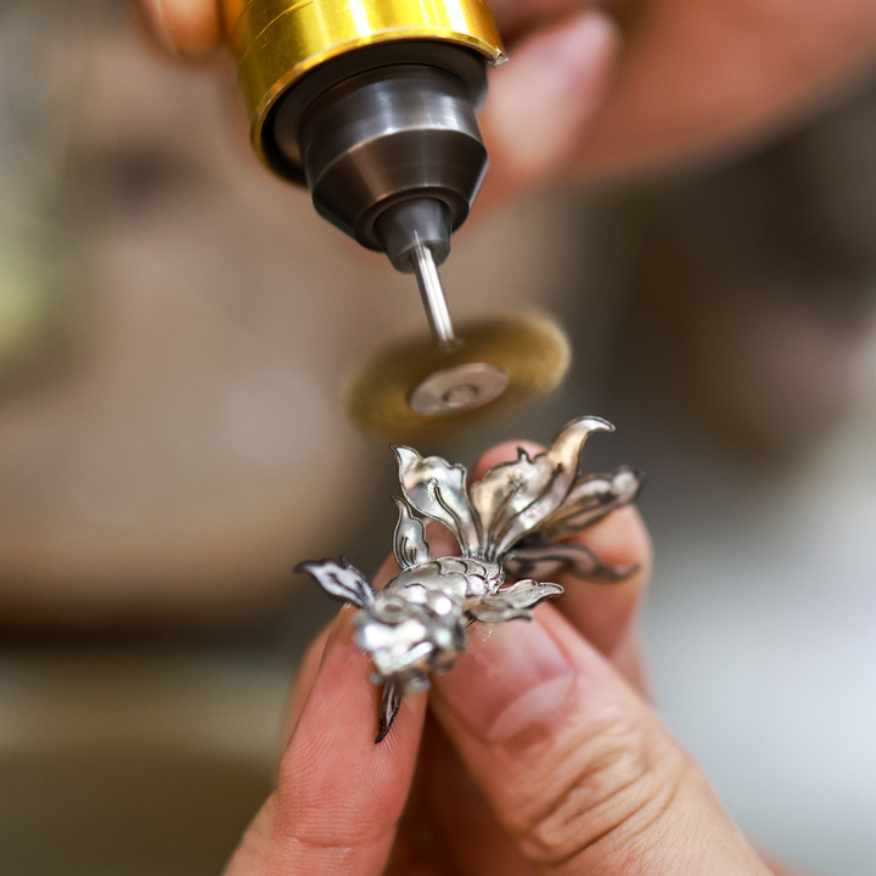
### What's the extra depth of the spot at (521, 157) beyond the silver filigree ornament at (488, 554) (meters)?
0.050 m

### Depth ordering question: the spot at (366, 31) in front of the spot at (488, 739) relative to the camera? Return a boolean.
true

### How far apart, point to point, are the thin metal mandrel shaft at (432, 295) and the silver filigree ornament at (488, 554) (meters)?
0.027 m

### What's the distance to the thin metal mandrel shaft from the camera position (meters)?
0.127 m

### What's the distance from my viewpoint to the spot at (544, 707) (meters)?
0.142 m

### If you stretched a string from the spot at (521, 157) straight to the spot at (544, 707), how long would it be (meters)?
0.080 m

### Please compute the straight-line distance between the spot at (366, 31) and the spot at (488, 739). (Unit: meters)
0.076 m

